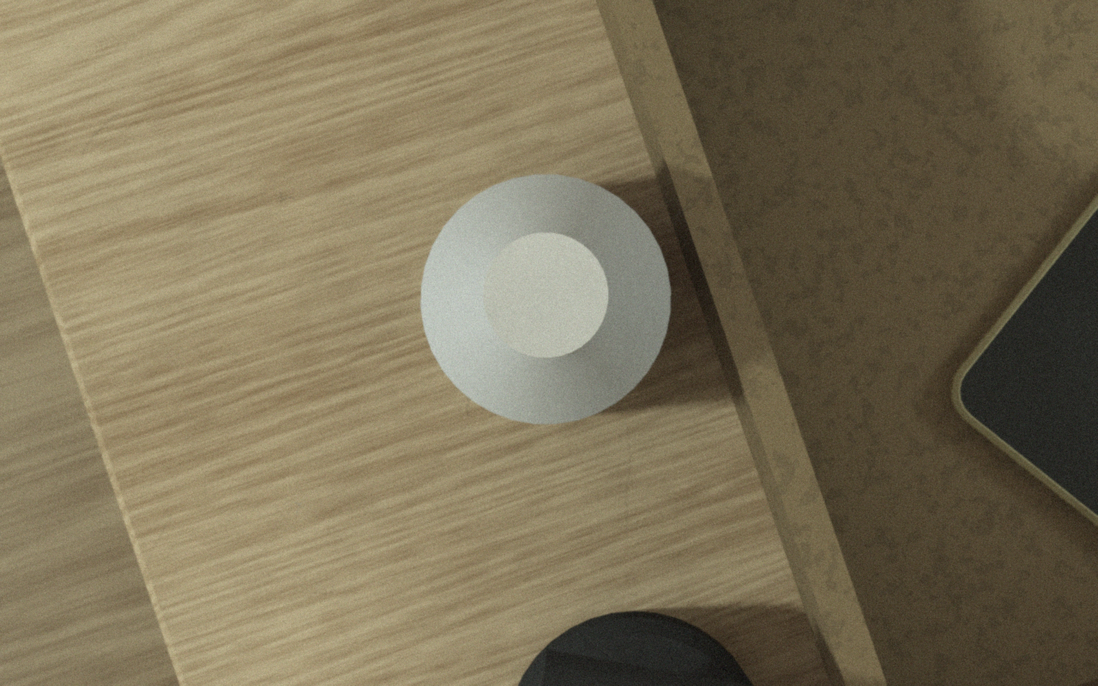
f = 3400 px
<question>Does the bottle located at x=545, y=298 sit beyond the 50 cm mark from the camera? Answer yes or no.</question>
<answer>yes</answer>
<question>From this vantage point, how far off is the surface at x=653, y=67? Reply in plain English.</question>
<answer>87.7 cm or so.</answer>
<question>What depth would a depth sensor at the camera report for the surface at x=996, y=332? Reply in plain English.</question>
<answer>The depth is 94.0 cm.</answer>
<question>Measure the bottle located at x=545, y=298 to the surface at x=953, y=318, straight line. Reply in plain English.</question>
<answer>Best guess: 17.7 cm.</answer>
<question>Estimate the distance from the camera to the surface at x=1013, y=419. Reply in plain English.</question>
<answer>It's 94.0 cm away.</answer>
